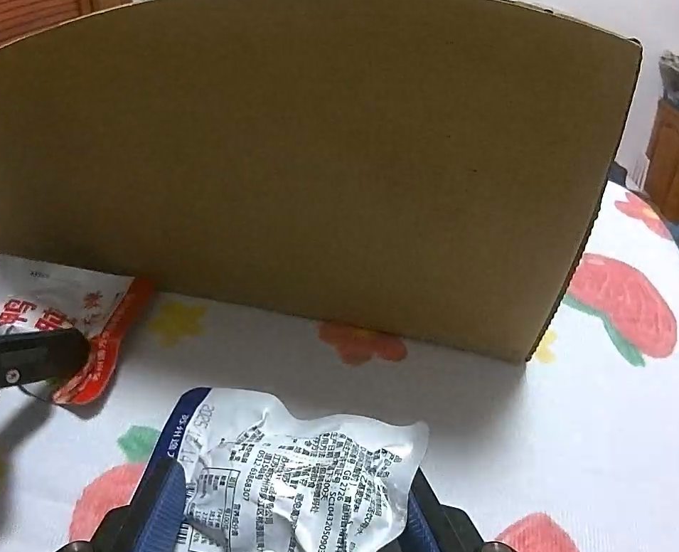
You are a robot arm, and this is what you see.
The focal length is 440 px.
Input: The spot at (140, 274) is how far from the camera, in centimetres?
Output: 17.9
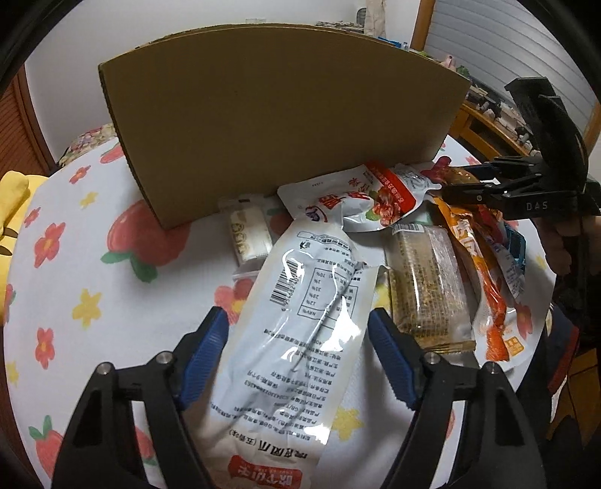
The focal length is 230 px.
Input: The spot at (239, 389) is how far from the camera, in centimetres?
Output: 8.5
